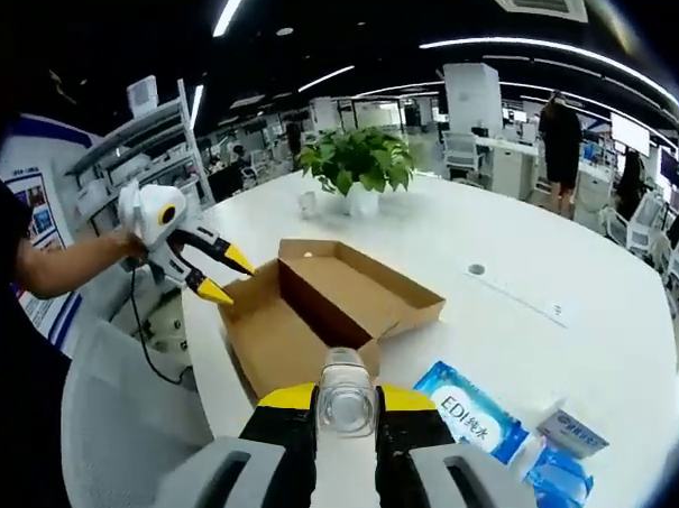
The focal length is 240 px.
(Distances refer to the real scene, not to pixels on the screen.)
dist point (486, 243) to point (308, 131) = 6.3 m.
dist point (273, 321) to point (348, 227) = 0.4 m.
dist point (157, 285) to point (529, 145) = 6.2 m.
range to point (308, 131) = 5.8 m.
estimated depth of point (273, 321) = 0.4 m.
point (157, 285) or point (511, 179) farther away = Point (511, 179).
